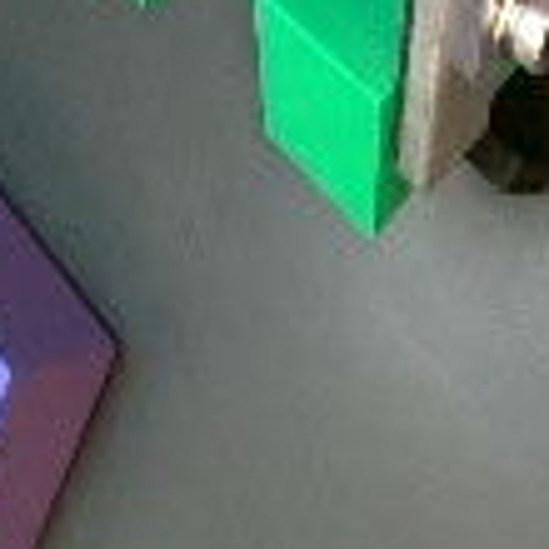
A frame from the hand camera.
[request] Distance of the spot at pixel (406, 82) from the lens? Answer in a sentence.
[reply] The camera is 13.2 centimeters from the spot at pixel (406, 82).
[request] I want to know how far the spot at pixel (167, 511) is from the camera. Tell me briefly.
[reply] 28.0 centimeters.
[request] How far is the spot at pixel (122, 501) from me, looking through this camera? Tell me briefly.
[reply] Roughly 28.9 centimeters.
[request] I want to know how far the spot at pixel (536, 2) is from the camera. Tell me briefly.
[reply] Estimated at 11.1 centimeters.
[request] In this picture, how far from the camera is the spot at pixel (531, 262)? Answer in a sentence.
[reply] Its depth is about 21.7 centimeters.
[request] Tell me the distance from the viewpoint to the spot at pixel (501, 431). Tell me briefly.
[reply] About 22.4 centimeters.
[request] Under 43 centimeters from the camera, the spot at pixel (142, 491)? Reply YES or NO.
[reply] YES
